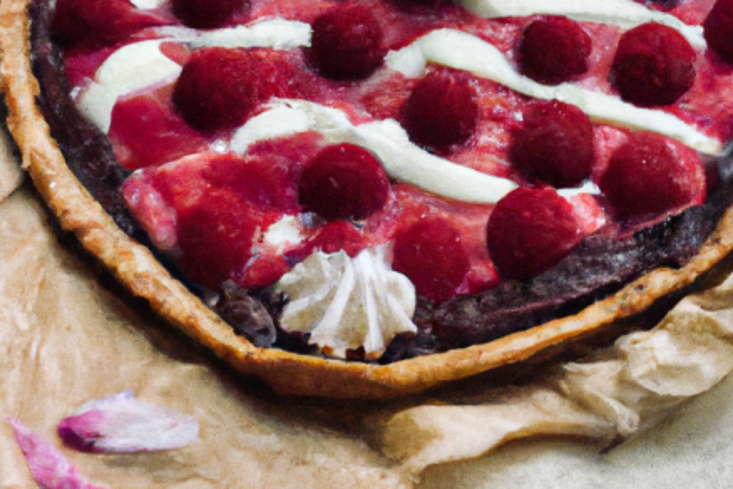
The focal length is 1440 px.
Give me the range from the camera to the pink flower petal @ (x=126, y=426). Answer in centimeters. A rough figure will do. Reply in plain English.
33 centimetres or so.
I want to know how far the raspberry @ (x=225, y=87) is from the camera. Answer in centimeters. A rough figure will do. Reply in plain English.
I'd say 34 centimetres.
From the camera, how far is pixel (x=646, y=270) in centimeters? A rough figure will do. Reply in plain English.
34 centimetres.
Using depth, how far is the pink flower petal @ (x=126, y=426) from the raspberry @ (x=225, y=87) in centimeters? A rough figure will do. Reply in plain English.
Just about 8 centimetres.
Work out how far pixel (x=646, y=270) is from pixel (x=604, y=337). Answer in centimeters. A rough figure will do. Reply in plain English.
Roughly 2 centimetres in a straight line.
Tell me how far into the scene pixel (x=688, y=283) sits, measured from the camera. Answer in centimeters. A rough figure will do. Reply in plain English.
About 34 centimetres from the camera.
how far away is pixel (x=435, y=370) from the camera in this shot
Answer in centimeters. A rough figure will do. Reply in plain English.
It's 33 centimetres away.
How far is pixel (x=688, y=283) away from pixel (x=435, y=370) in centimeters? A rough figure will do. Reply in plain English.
approx 6 centimetres
